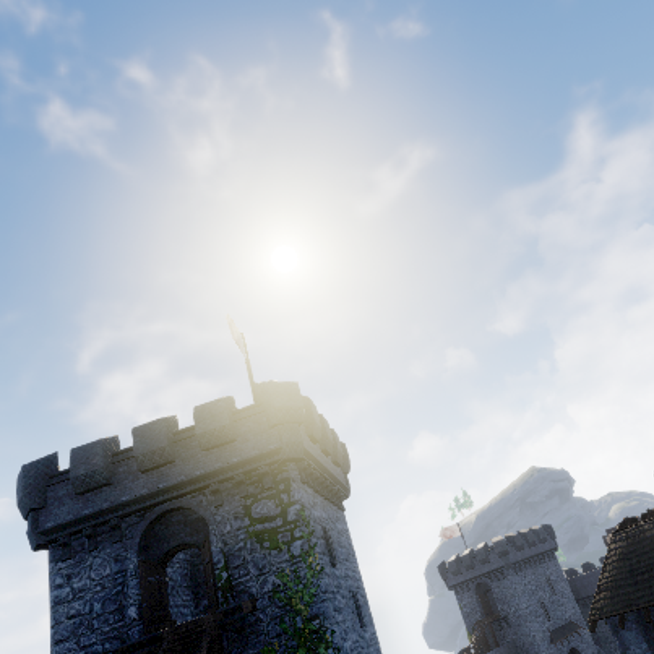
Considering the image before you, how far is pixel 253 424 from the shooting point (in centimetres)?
2131

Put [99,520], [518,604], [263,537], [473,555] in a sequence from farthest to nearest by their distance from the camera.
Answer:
1. [473,555]
2. [518,604]
3. [99,520]
4. [263,537]

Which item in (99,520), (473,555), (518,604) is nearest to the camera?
(99,520)

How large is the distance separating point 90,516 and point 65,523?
3.03ft

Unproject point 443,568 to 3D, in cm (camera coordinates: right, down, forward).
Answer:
(1519, 3113, 6417)

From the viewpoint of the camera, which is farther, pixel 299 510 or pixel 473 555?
pixel 473 555

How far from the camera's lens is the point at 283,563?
748 inches

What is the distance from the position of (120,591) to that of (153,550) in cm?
163

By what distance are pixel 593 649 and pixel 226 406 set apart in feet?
198

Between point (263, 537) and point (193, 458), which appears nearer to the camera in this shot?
point (263, 537)

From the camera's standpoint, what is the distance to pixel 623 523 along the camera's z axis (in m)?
24.7

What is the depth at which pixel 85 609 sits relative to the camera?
20.0 metres

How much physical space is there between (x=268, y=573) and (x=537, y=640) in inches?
1946

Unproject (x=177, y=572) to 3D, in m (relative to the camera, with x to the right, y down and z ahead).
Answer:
(-7.02, 11.99, 26.13)

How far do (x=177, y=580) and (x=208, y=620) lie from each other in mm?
8817

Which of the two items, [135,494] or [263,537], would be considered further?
[135,494]

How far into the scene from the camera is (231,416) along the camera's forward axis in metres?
21.6

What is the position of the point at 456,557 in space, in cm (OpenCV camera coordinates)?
(1652, 2911, 6277)

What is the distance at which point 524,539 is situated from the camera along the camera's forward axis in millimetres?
60069

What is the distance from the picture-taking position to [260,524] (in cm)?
1986

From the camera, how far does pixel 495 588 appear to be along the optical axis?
5801 cm

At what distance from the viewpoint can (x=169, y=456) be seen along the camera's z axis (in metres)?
21.1

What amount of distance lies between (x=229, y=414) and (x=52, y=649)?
10017 millimetres
